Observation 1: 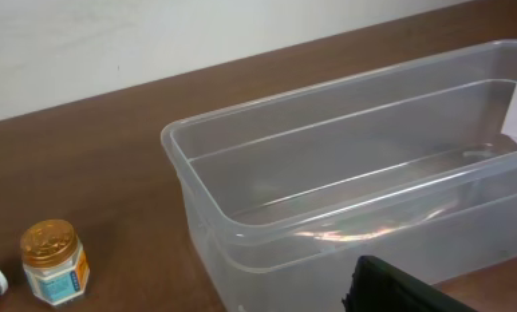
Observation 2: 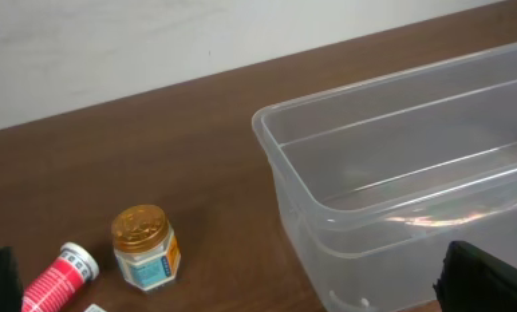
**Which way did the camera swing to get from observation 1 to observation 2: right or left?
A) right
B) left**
B

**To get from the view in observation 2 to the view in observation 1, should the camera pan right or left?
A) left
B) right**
B

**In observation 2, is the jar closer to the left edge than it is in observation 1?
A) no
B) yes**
A

